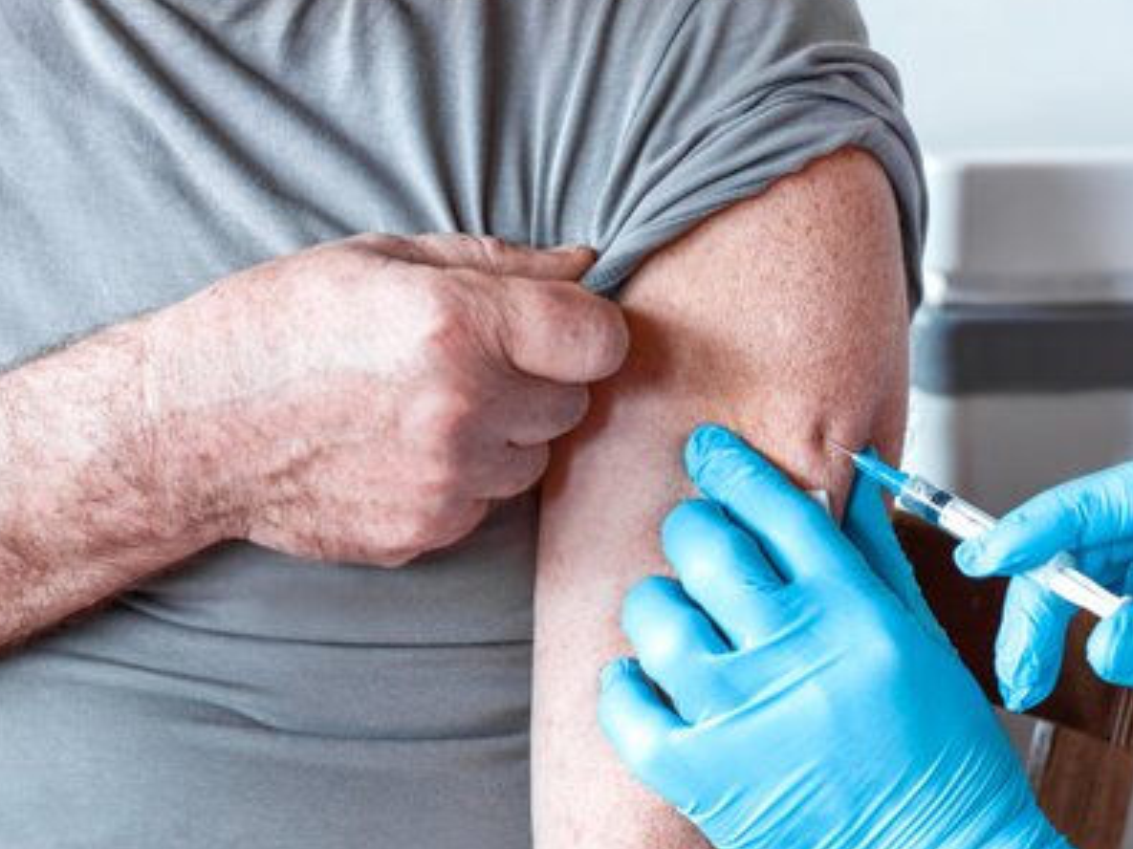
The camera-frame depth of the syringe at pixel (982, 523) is 0.593 m.
